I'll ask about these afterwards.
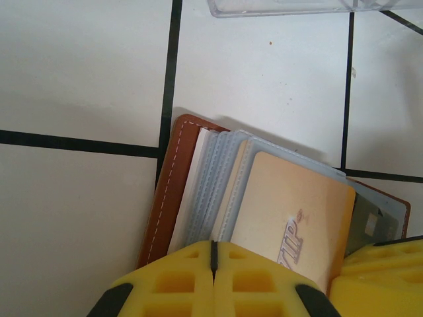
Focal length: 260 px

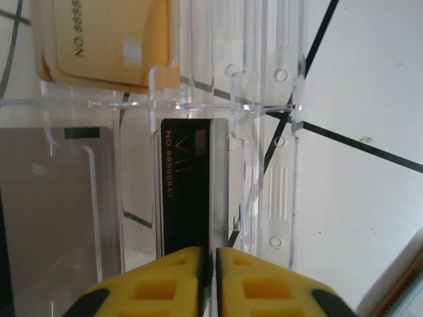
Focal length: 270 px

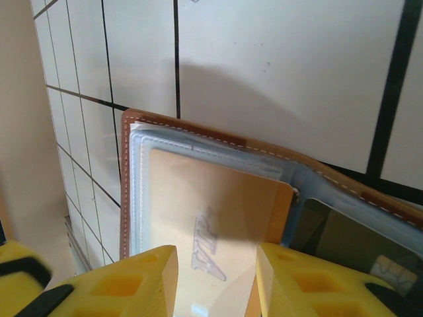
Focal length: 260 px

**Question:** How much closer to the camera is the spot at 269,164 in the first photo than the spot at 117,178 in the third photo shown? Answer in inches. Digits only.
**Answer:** 5.7

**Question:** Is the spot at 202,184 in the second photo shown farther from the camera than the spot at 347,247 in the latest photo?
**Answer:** yes

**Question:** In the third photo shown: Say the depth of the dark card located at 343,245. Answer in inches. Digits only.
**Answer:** 2.9

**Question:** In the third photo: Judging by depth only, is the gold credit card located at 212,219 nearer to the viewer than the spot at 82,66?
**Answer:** yes

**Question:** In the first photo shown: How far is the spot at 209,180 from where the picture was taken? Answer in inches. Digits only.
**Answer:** 3.8

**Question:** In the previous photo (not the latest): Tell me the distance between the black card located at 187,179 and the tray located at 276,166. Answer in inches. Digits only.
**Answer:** 2.8

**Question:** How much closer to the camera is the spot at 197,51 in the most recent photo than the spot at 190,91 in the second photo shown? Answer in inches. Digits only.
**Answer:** 1.7

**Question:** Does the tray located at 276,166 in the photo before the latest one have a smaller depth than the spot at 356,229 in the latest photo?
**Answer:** no

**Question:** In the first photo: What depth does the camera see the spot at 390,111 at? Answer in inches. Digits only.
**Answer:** 6.3

